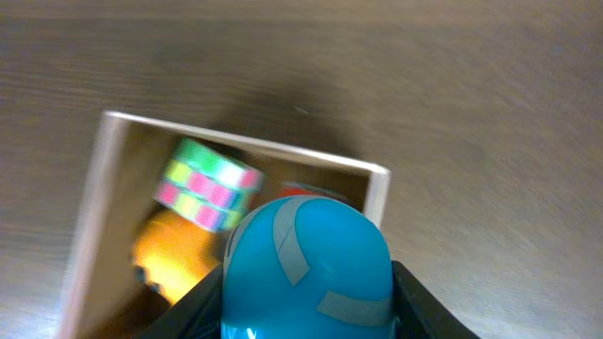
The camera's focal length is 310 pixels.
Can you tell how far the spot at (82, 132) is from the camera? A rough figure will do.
34 cm
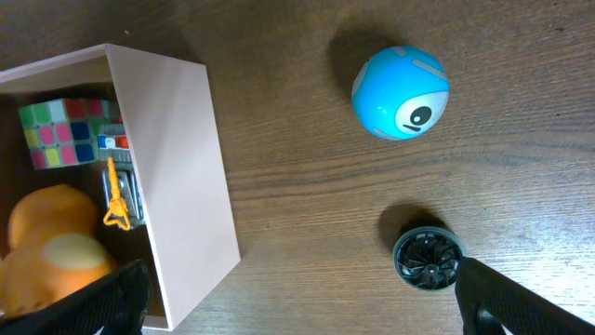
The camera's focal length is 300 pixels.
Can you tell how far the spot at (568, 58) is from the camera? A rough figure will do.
20 cm
